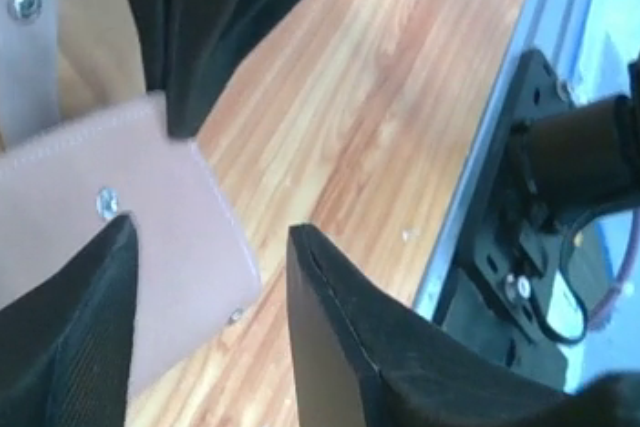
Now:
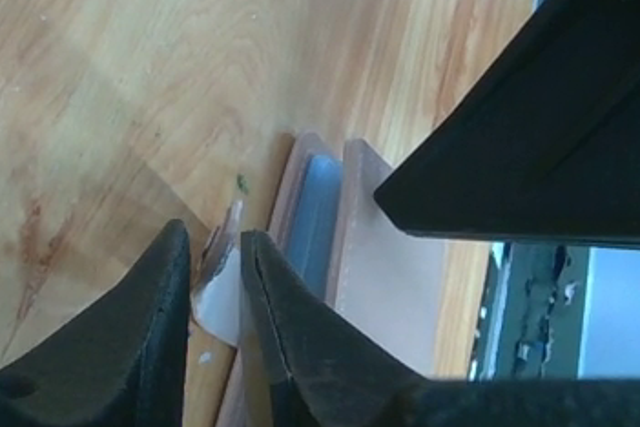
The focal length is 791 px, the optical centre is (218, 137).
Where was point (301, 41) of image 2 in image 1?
hidden
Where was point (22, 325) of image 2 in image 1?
out of view
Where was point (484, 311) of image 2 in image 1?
hidden
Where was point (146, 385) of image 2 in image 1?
on the gripper
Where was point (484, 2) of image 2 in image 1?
[406, 104]
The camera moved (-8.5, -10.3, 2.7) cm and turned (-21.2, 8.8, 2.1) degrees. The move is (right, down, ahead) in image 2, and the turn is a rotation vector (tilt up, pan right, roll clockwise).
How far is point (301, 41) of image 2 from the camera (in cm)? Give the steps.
Match in image 1: hidden, so can't triangulate
Depth by eye ≈ 23.0 cm
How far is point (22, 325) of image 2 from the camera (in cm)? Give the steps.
Match in image 1: out of view, so can't triangulate
Depth by eye ≈ 14.9 cm
